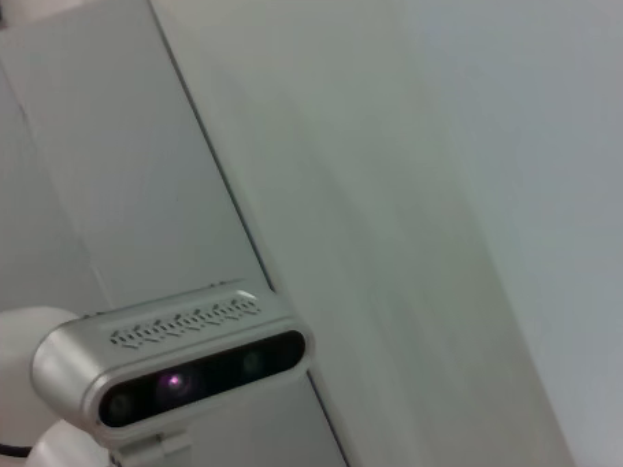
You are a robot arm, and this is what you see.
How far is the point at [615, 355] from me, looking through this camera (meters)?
0.675 m
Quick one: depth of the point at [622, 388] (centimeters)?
68.5 cm
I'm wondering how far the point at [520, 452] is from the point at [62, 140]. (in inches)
39.4 in
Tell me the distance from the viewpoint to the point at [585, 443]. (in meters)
0.769 m
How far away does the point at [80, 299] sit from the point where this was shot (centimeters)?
157.9 cm
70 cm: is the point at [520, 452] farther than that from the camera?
yes
